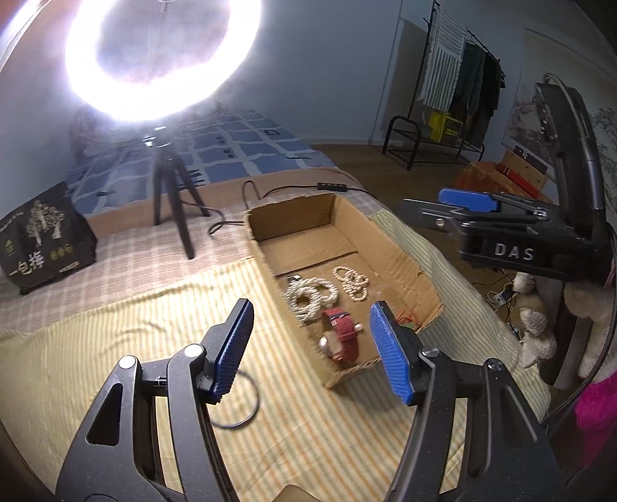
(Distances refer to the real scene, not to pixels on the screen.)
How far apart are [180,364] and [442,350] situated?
318mm

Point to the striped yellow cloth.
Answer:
(115, 339)

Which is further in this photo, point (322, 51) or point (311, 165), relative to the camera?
point (322, 51)

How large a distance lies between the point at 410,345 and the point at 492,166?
198.9 cm

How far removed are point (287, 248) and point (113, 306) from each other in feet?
0.924

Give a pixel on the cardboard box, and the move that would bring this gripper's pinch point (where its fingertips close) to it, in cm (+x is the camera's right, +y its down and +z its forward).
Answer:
[402,262], offset (12.8, -1.0, 18.1)

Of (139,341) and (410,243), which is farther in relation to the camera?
(410,243)

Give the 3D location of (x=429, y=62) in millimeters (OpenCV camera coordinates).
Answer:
(898, -1363, 1220)

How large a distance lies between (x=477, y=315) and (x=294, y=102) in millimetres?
1689

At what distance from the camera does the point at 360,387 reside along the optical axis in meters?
0.224

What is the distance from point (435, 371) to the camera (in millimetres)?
63

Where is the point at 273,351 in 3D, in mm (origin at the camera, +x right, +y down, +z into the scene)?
(-40, 121, 246)

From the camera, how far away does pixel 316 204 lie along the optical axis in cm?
39.3

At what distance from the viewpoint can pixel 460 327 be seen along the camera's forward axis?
295 millimetres

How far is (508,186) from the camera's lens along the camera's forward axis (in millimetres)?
1111

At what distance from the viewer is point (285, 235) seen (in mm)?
389

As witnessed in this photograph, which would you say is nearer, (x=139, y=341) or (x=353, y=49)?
(x=139, y=341)

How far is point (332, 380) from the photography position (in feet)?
0.654

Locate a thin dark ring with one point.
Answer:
[240,401]

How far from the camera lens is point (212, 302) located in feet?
0.920
